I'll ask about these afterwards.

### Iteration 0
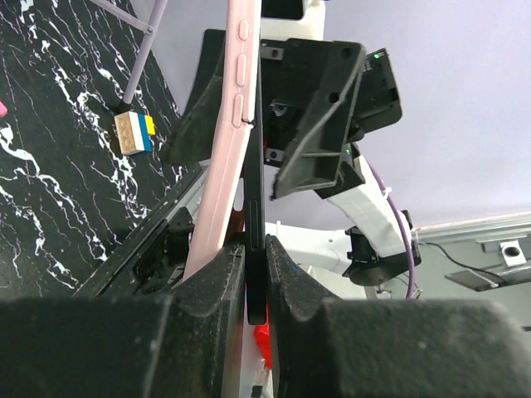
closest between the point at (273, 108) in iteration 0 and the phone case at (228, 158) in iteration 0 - the phone case at (228, 158) in iteration 0
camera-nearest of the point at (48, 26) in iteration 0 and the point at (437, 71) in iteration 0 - the point at (48, 26) in iteration 0

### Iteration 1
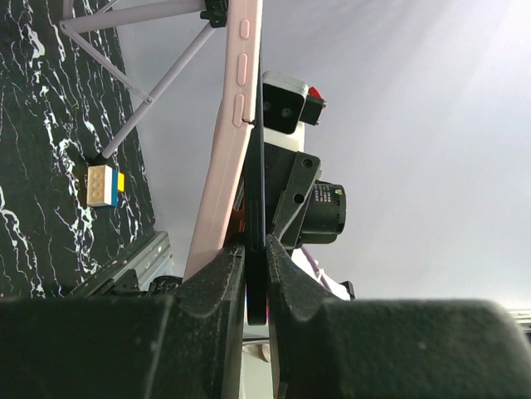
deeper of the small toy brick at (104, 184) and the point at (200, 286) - the small toy brick at (104, 184)
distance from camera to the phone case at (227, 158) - 11.7cm
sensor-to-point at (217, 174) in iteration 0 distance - 11.7cm
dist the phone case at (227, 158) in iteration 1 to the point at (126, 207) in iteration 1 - 59.3cm
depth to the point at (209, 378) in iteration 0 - 6.2cm
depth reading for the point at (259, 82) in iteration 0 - 12.0cm
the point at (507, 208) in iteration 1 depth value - 72.6cm
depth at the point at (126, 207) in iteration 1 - 65.1cm
